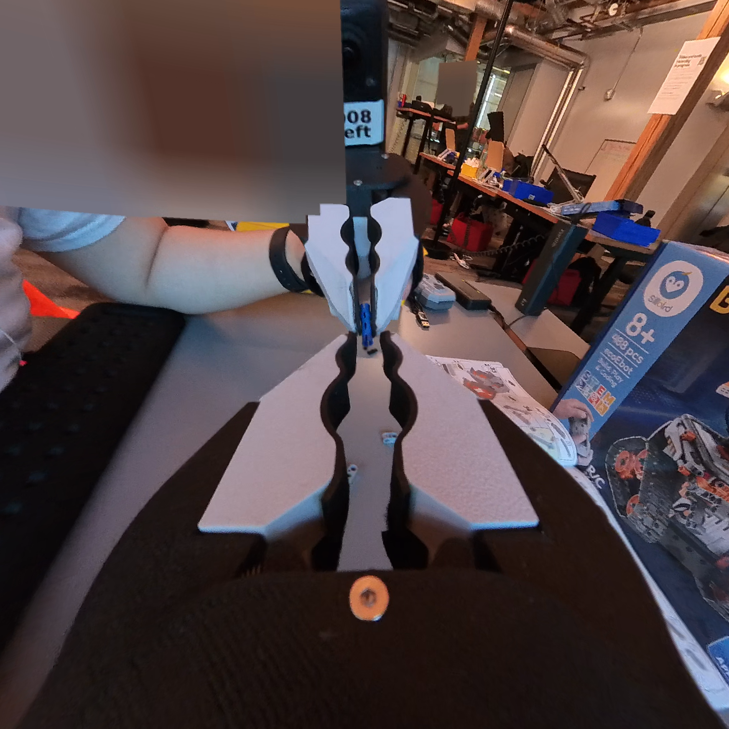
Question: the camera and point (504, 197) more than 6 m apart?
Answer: no

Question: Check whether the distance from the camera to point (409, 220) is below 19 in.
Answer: yes

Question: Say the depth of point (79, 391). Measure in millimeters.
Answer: about 286 mm

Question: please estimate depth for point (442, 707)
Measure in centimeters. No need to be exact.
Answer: about 4 cm

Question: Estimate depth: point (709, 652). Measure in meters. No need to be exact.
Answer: about 0.23 m

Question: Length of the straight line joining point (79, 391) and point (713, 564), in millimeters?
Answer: about 497 mm

